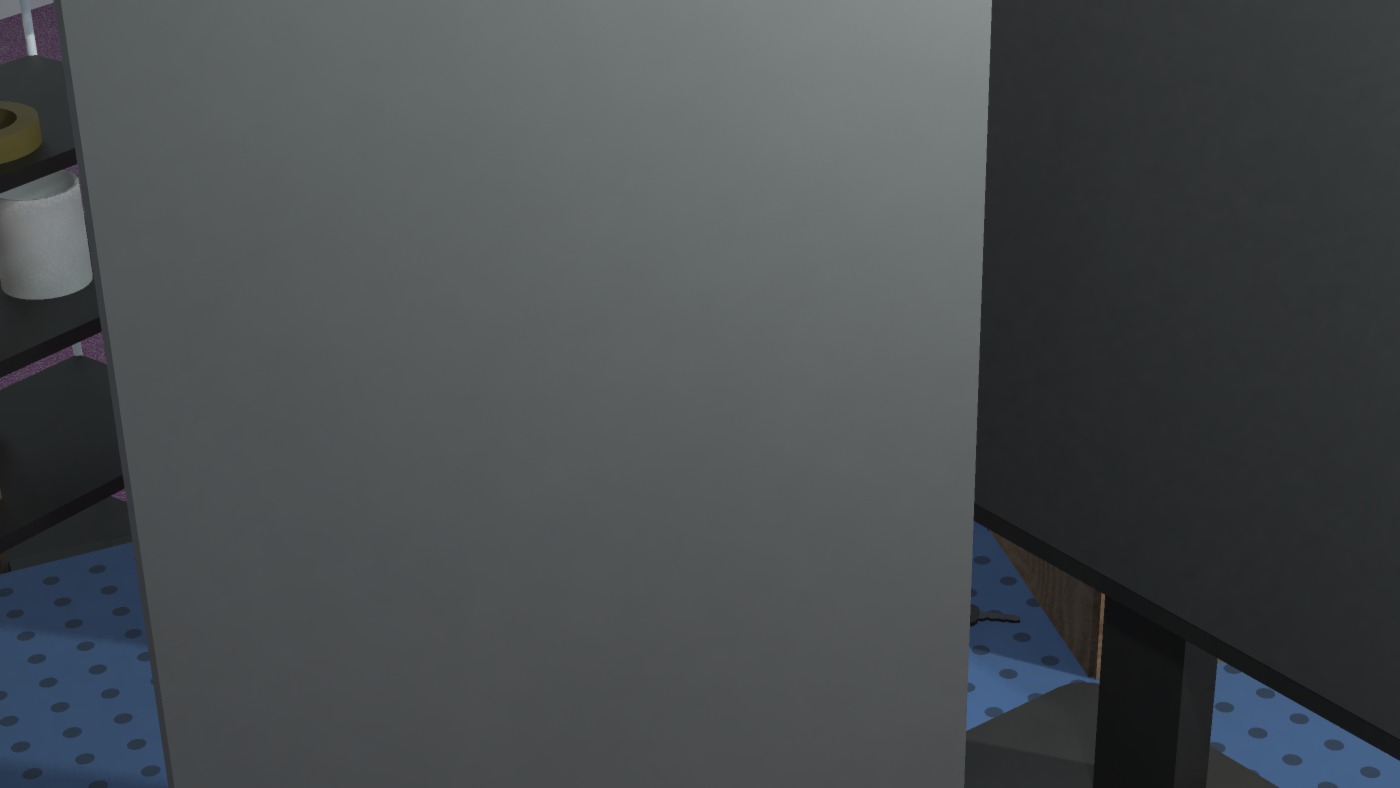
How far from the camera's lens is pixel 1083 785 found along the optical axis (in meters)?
1.252

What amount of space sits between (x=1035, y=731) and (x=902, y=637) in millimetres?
454

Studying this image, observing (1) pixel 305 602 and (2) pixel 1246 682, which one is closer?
(1) pixel 305 602

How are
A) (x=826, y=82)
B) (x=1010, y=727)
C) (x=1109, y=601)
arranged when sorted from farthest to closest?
(x=1010, y=727) → (x=1109, y=601) → (x=826, y=82)

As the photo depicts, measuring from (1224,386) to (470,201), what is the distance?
42.2 cm

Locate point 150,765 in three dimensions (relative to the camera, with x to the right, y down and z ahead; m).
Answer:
(-0.304, 0.205, 1.303)

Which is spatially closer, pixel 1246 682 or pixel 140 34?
pixel 140 34

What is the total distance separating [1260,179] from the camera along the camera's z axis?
1.020 meters

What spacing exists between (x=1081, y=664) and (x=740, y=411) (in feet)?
1.969

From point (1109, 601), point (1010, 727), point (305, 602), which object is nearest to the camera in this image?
point (305, 602)

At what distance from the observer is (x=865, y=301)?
2.653 feet

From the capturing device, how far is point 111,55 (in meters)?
0.783

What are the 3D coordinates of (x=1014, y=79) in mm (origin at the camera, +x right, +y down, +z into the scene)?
(150, -150, 1129)

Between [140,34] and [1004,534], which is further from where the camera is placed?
[1004,534]

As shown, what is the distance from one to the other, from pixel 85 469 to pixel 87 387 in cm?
18.8

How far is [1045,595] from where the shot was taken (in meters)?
1.423

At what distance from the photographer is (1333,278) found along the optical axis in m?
1.002

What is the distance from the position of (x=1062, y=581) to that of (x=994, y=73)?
1.217ft

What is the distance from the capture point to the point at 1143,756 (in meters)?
1.209

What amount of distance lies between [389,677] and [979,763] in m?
0.478

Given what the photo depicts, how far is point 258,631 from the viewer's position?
0.881 m

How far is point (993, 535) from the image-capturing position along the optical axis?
1512 mm

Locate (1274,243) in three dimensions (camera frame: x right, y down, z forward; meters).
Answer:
(0.249, -0.065, 1.024)
